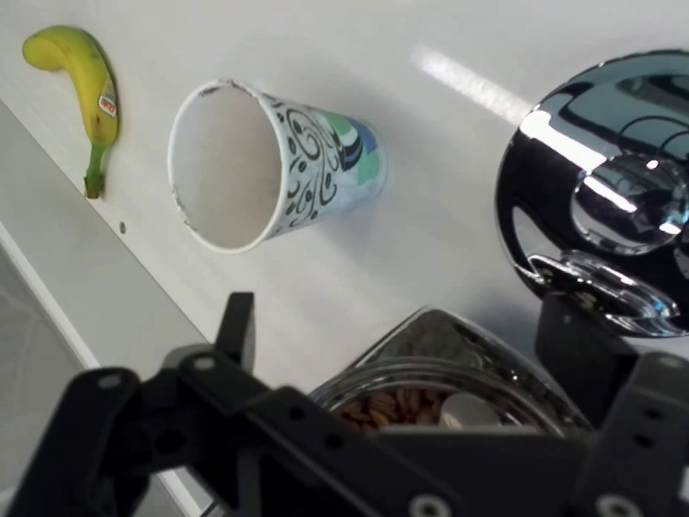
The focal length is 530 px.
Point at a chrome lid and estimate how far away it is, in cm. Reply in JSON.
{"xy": [624, 185], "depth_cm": 24.4}
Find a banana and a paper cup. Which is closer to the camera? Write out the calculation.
Banana: pixel (59, 47), depth ≈ 53.2 cm
Paper cup: pixel (260, 185), depth ≈ 32.5 cm
Compare the depths: 32.5 < 53.2
Closer to the camera: paper cup
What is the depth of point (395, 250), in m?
0.35
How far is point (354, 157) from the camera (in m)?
0.30
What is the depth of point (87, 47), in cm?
52.5
